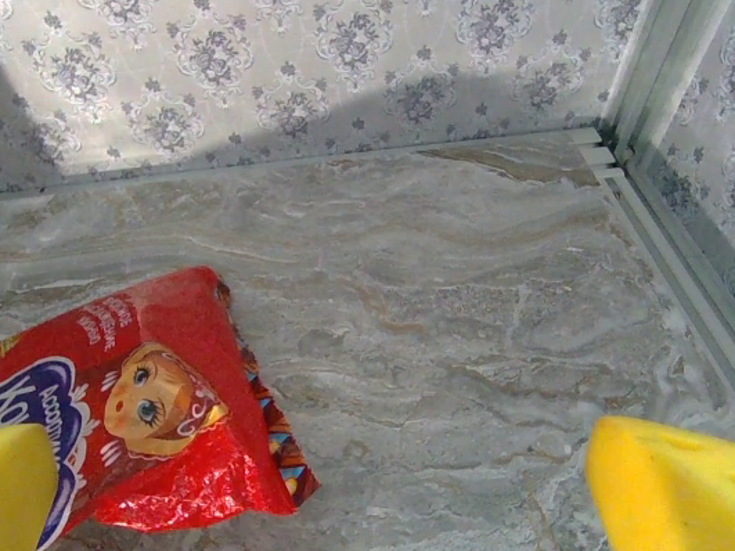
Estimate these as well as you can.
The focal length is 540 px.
1. The large red packet at (170, 436) closer than 0.09 m to the fingertips?
Nope.
